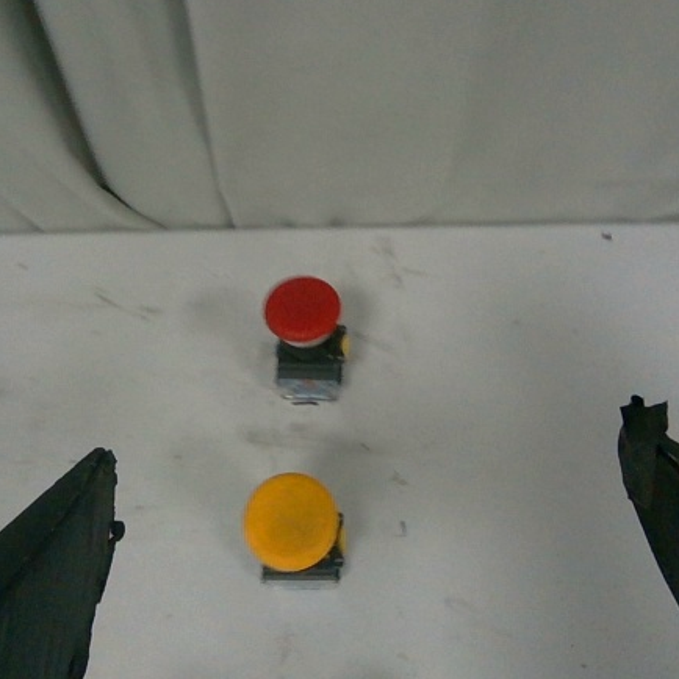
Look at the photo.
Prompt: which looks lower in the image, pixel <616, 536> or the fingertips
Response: pixel <616, 536>

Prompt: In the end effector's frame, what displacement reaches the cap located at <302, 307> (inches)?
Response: left 0.2 inches, down 3.2 inches and forward 7.5 inches

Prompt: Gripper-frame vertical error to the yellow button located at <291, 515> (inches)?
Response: down 4.9 inches

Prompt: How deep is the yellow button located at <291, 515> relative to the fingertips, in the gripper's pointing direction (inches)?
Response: 3.9 inches

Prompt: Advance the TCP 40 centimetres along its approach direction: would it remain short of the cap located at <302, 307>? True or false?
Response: false

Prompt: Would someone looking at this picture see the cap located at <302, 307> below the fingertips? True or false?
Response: false

